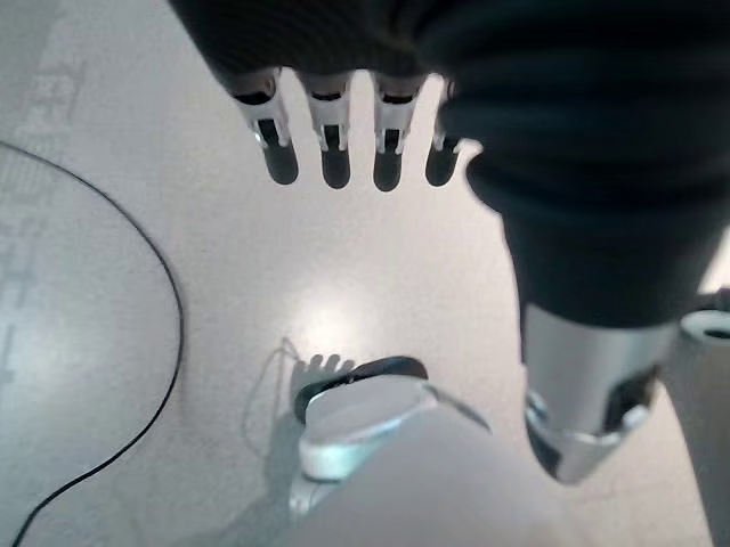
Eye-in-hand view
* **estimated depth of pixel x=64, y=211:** 54.2 centimeters
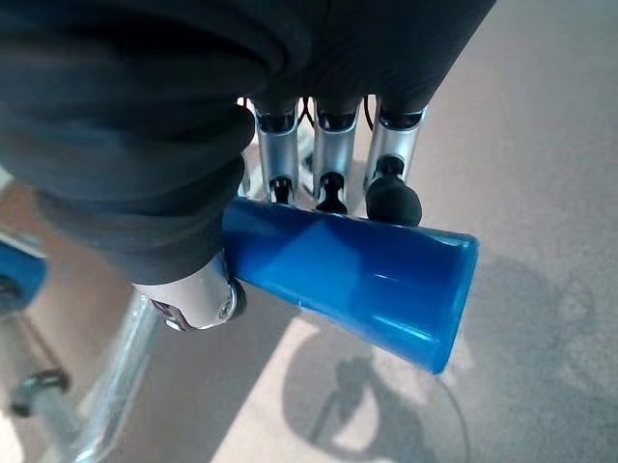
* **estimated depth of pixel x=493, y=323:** 44.2 centimeters
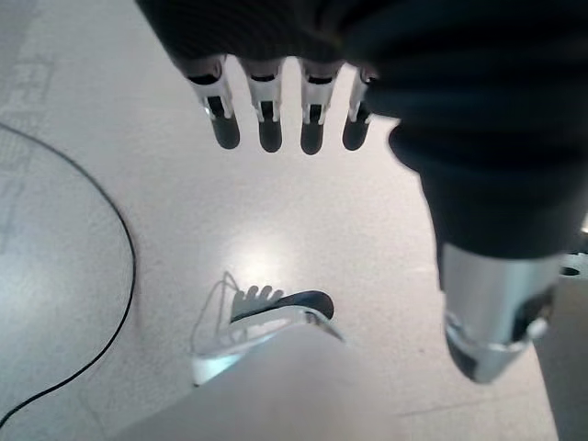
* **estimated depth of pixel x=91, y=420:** 43.6 centimeters
